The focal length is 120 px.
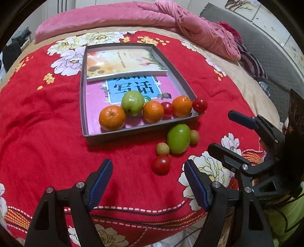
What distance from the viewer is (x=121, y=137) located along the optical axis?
18.2 centimetres

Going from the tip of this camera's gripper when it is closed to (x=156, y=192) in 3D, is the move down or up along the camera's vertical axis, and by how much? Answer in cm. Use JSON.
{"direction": "down", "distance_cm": 6.2}

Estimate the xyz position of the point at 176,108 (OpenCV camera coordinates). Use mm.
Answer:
(49, -41, 213)

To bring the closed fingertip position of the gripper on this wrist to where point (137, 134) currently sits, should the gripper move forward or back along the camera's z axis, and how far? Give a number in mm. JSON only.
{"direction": "forward", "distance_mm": 56}

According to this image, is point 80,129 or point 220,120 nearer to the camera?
point 80,129

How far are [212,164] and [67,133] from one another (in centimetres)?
27.6

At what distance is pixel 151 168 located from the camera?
0.179 metres

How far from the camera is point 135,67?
0.260 metres

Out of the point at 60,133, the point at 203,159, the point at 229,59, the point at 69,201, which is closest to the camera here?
the point at 69,201

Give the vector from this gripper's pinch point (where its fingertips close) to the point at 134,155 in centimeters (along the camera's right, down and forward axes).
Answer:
(-2.4, 0.5, 5.0)

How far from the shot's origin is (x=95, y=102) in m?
0.200

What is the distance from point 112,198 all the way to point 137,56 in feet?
1.148

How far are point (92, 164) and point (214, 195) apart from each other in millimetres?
158

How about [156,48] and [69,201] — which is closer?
[69,201]

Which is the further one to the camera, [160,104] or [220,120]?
[220,120]

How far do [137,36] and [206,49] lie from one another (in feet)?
1.599

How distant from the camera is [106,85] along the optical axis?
8.88 inches

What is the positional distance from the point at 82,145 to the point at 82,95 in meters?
0.093

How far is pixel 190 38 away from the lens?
52.6cm

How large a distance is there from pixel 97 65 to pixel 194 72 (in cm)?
28.9

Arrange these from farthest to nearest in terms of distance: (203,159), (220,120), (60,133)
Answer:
(220,120), (203,159), (60,133)

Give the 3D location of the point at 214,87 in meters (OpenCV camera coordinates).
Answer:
(0.211, -0.137, 0.323)

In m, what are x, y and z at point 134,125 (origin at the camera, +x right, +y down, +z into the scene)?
(-0.025, -0.007, 0.199)

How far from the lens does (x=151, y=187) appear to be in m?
0.166

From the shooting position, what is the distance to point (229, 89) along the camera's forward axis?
0.342 meters

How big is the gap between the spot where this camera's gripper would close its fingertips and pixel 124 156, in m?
0.059

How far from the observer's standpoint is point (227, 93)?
13.00 inches
